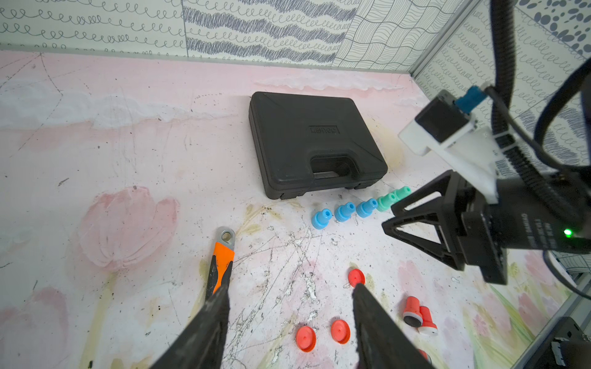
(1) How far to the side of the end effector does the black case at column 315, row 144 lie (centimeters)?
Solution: 4.1 centimeters right
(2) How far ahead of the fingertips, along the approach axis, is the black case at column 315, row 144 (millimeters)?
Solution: 282 millimeters
